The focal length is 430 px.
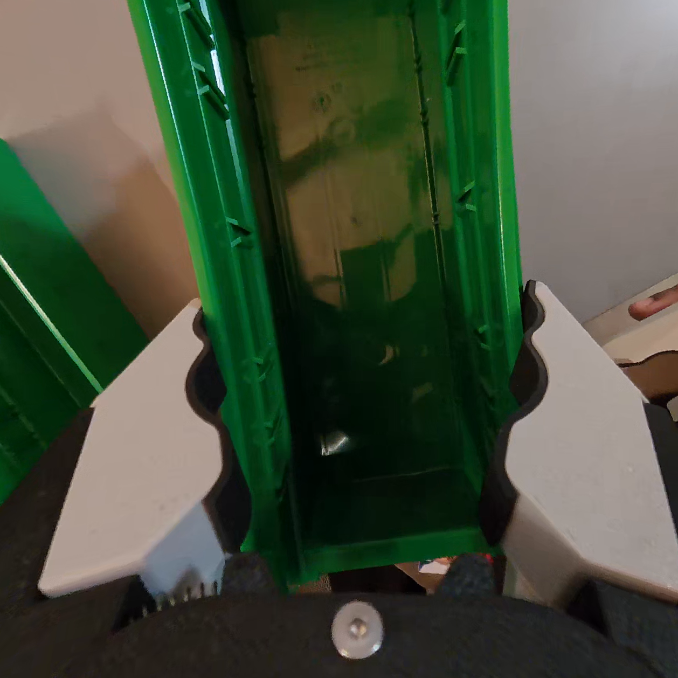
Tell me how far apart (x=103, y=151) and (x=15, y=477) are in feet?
0.778

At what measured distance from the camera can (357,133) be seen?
20.1 cm

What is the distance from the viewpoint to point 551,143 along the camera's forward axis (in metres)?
0.324

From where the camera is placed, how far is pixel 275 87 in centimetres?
20.1

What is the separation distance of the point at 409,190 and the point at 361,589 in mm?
484

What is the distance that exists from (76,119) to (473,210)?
329 mm

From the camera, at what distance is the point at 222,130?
15.9 centimetres

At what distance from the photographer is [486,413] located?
0.550 feet

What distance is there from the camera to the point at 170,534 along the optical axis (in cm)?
6.6

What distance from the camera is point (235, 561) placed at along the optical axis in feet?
0.204

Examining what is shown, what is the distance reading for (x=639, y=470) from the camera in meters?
0.071

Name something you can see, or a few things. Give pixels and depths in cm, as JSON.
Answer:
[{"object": "long green bin", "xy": [352, 208], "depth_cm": 20.6}]

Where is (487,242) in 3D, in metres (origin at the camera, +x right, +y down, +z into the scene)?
(0.049, -0.031, 0.138)

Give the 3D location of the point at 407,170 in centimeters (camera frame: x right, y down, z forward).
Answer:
(3.3, -7.9, 20.2)
